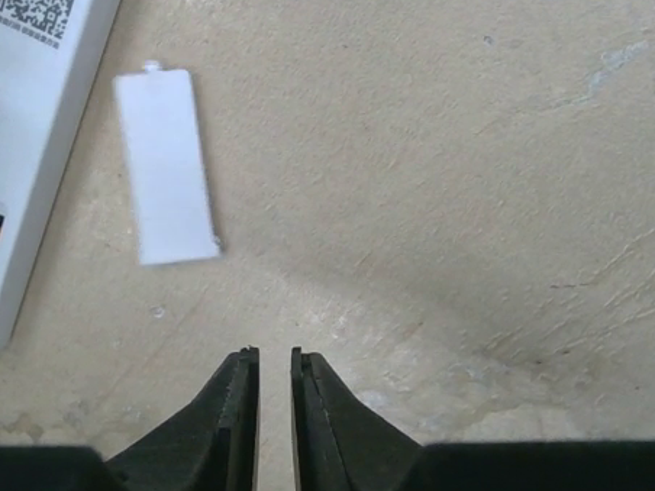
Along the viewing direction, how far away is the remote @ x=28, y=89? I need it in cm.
18.1 centimetres
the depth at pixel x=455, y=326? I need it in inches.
8.3 inches
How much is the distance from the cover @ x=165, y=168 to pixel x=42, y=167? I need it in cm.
3.8 centimetres
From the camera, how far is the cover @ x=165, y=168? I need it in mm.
204 millimetres
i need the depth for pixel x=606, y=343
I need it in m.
0.207 metres
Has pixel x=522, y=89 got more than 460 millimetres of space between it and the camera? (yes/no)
no
